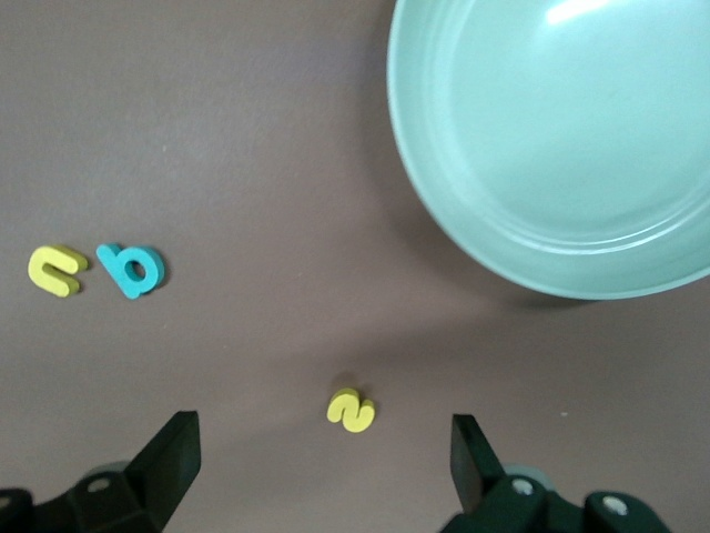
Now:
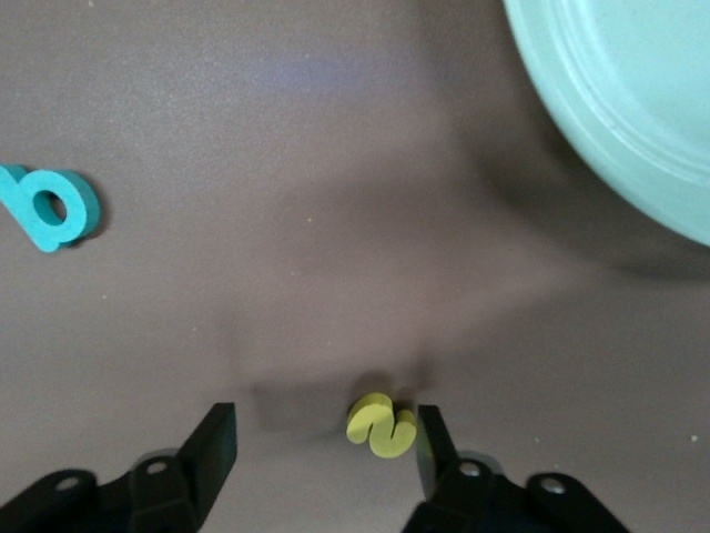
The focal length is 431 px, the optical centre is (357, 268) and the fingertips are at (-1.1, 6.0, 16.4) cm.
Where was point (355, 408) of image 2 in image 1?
[333, 398]
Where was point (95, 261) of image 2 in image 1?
[160, 303]
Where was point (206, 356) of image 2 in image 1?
[232, 365]
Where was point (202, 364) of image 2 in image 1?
[229, 371]
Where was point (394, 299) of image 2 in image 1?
[355, 324]
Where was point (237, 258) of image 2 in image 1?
[253, 299]
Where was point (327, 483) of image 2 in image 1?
[315, 452]
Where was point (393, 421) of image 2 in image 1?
[358, 406]
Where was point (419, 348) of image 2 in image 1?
[374, 356]
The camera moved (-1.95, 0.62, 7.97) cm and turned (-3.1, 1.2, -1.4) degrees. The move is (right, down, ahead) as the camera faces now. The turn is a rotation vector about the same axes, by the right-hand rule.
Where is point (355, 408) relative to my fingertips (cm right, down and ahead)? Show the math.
Match in image 1: (333, 398)
Lens distortion: small
Without the rotation = (333, 398) rotated by (3.1, -1.2, 1.4) degrees = (322, 372)
Shift in y = 372 − 408 = -36 px
Pixels from centre = 372 − 268 = 104 px
Depth = (focal length × move down − pixels from centre × move ahead) ÷ shift = (431 × 0.62 − 104 × 7.97) ÷ (-36) = (267.22 − 828.88) ÷ (-36) = -561.66 ÷ (-36) = 15.6 cm
Right of the camera = (x − centre x) × depth ÷ focal length = (355 − 357) × 15.6 ÷ 431 = -0.1 cm
Down from the camera = (y − centre y) × depth ÷ focal length = (408 − 268) × 15.6 ÷ 431 = 5.1 cm
Offset = (right, down, depth) − fingertips = (-0.1, 5.1, 15.6) − (-1.1, 6.0, 16.4) = (1.0, -0.9, -0.8) cm
Between the fingers? yes
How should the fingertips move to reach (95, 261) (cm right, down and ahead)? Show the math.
Match in image 1: (160, 303)
Lens distortion: small
Without the rotation = (160, 303) rotated by (3.1, -1.2, 1.4) degrees = (149, 275)
Shift in x = 149 − 95 = 54 px
Pixels from centre = 149 − 357 = -208 px
Depth = (focal length × move right − pixels from centre × move ahead) ÷ shift = (431 × (-1.95) − (-208) × 7.97) ÷ 54 = (-840.45 − (-1657.76)) ÷ 54 = 817.31 ÷ 54 = 15.1 cm
Right of the camera = (x − centre x) × depth ÷ focal length = (95 − 357) × 15.1 ÷ 431 = -9.2 cm
Down from the camera = (y − centre y) × depth ÷ focal length = (261 − 268) × 15.1 ÷ 431 = -0.2 cm
Offset = (right, down, depth) − fingertips = (-9.2, -0.2, 15.1) − (-1.1, 6.0, 16.4) = (-8.1, -6.2, -1.3) cm
Between the fingers? no
